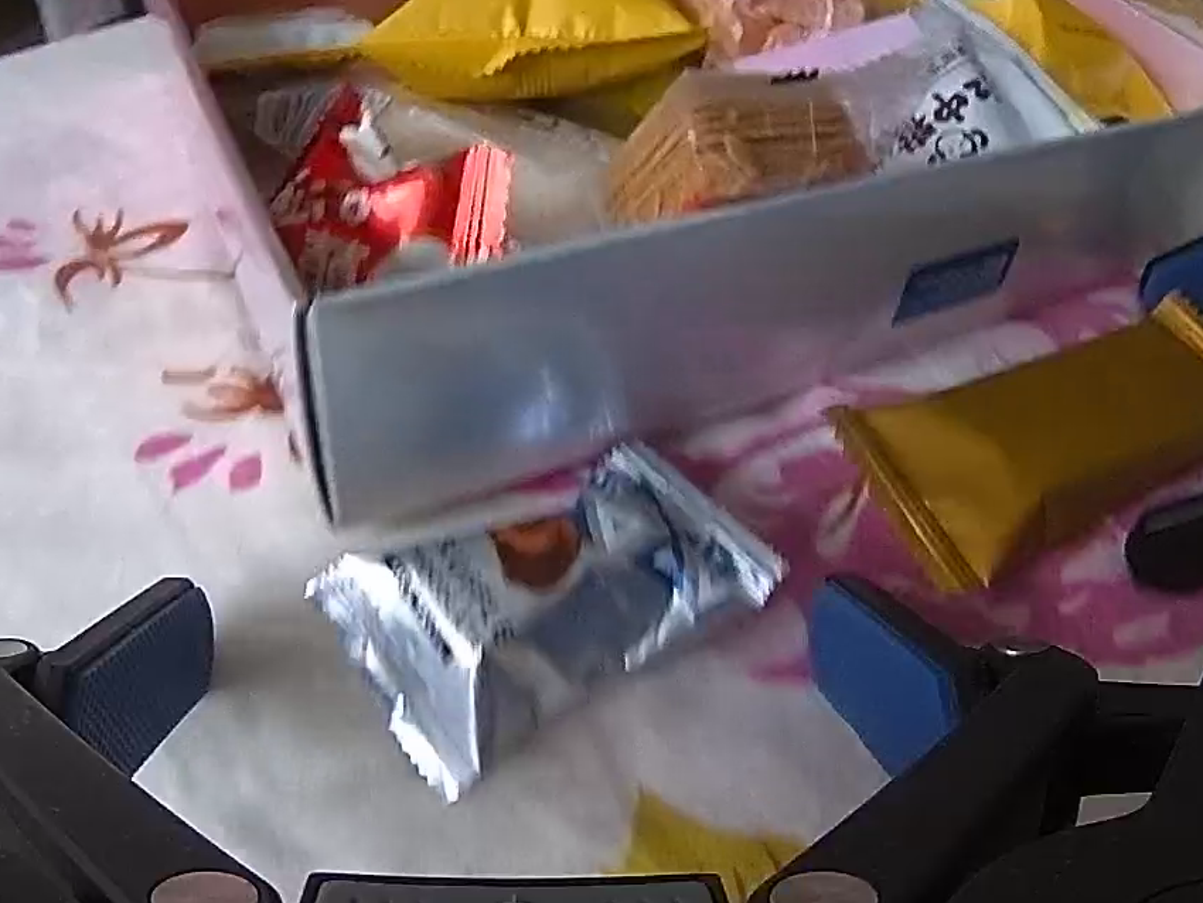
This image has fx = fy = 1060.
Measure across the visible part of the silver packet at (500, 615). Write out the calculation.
True span ≈ 5.8 cm
Edge pixels: (375, 693), (699, 492)
Span in the image = √((699 - 375)² + (693 - 492)²) = 381 px
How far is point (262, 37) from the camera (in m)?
0.245
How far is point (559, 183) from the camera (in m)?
0.201
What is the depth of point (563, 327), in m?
0.157
